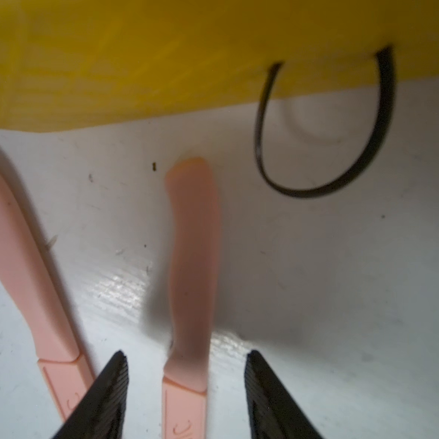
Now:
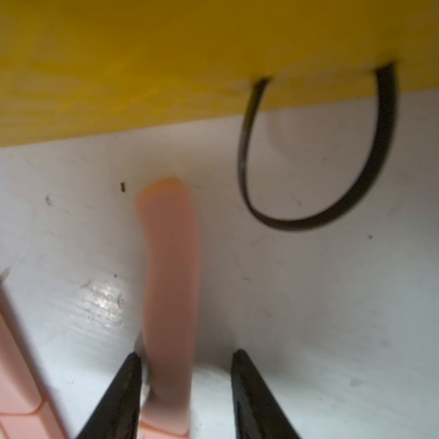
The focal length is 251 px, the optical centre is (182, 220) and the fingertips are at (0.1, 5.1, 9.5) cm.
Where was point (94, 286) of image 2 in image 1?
[127, 255]
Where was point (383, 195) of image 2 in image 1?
[395, 176]
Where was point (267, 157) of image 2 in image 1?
[283, 139]
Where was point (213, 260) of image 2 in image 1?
[232, 234]
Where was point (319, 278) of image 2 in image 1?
[331, 252]
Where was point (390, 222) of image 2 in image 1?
[402, 203]
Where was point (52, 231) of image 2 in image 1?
[93, 204]
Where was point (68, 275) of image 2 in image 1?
[105, 243]
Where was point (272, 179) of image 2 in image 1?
[287, 158]
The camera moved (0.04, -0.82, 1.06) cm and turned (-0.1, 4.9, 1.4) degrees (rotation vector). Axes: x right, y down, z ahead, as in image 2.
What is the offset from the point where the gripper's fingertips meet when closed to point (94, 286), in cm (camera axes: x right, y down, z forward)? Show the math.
In image 1: (127, 255)
Lens distortion: small
Without the rotation = (127, 255) rotated by (0.1, -4.9, -1.4) degrees = (105, 257)
Disparity in y = 257 - 286 = -29 px
Pixels from centre = 257 - 220 = 37 px
Depth = (focal length * move down - pixels from centre * move ahead) / disparity = (251 * (-0.82) - 37 * 1.06) / (-29) = (-205.82 - 39.22) / (-29) = -245.04 / (-29) = 8.4 cm
Right of the camera = (x - centre x) * depth / focal length = (94 - 182) * 8.4 / 251 = -2.9 cm
Down from the camera = (y - centre y) * depth / focal length = (286 - 220) * 8.4 / 251 = 2.2 cm
From the fingertips = (right, down, depth) - fingertips = (-2.9, 2.2, 8.4) - (0.1, 5.1, 9.5) = (-3.0, -2.9, -1.1) cm
Would closing now pinch that exact spot? no
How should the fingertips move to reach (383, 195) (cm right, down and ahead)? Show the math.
In image 1: (395, 176)
Lens distortion: small
Without the rotation = (395, 176) rotated by (0.1, -4.9, -1.4) degrees = (360, 174)
Disparity in x = 360 - 383 = -23 px
Pixels from centre = 360 - 182 = 178 px
Depth = (focal length * move right - pixels from centre * move ahead) / disparity = (251 * 0.04 - 178 * 1.06) / (-23) = (10.04 - 188.68) / (-23) = -178.64 / (-23) = 7.8 cm
Right of the camera = (x - centre x) * depth / focal length = (383 - 182) * 7.8 / 251 = 6.2 cm
Down from the camera = (y - centre y) * depth / focal length = (195 - 220) * 7.8 / 251 = -0.8 cm
From the fingertips = (right, down, depth) - fingertips = (6.2, -0.8, 7.8) - (0.1, 5.1, 9.5) = (6.1, -5.9, -1.7) cm
Would closing now pinch that exact spot? no
